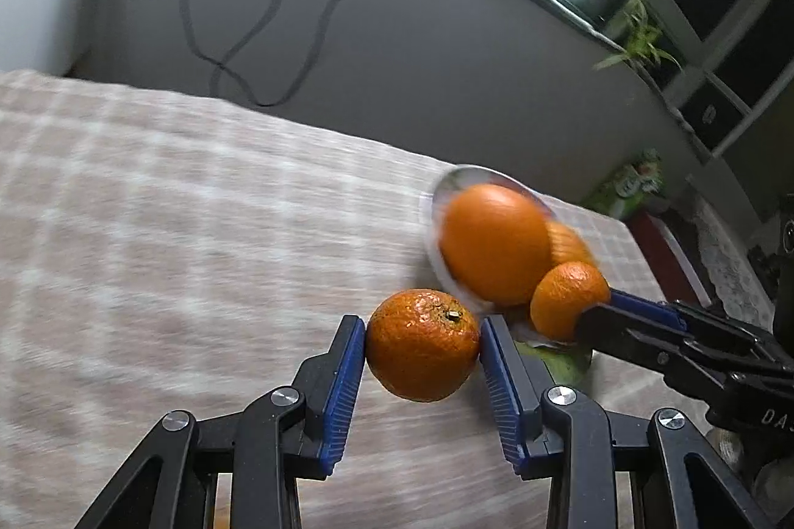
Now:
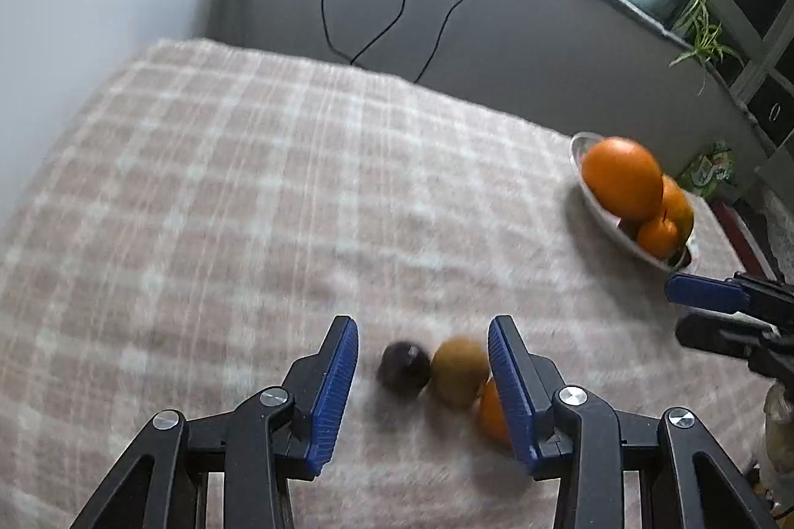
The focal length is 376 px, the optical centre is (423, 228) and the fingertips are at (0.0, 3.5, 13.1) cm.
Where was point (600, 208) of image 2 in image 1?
[458, 284]
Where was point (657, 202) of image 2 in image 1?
[544, 273]
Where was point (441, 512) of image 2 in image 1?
out of view
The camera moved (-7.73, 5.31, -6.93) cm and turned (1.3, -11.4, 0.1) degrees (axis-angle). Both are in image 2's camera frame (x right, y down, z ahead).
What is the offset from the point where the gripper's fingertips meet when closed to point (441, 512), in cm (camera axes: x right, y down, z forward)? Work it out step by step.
In image 1: out of view, so can't triangulate
Depth ~ 12.5 cm
Right of the camera ~ 0.8 cm
Down from the camera ~ 12.0 cm
From the fingertips = (right, down, depth) - fingertips = (0.8, 12.0, 12.5) - (0.0, 3.5, 13.1) = (0.8, 8.5, -0.6) cm
Would the fingertips close on that exact spot? no
